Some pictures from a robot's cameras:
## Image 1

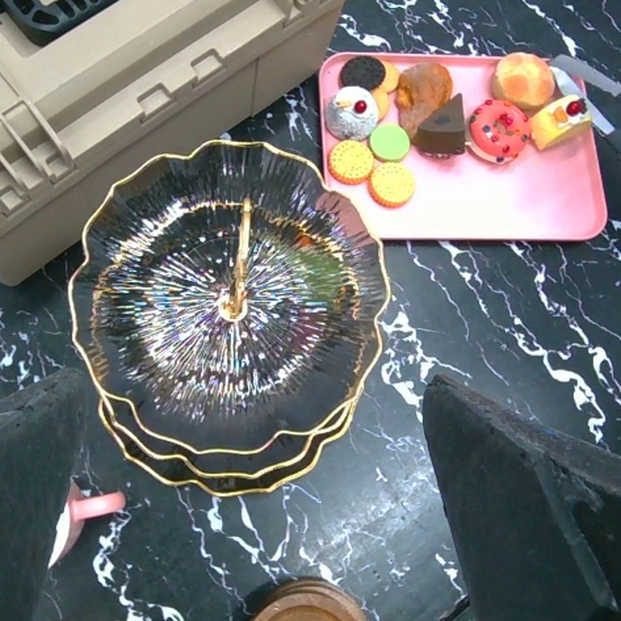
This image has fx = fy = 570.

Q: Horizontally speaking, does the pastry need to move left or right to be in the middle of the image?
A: left
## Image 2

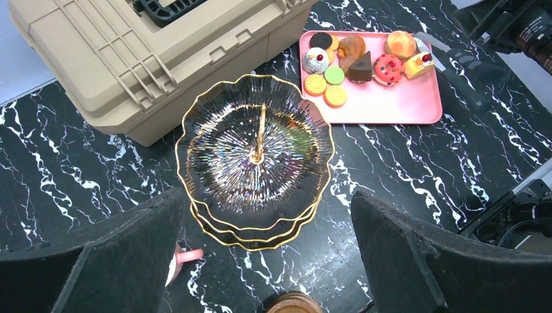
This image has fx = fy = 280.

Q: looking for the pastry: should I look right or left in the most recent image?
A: right
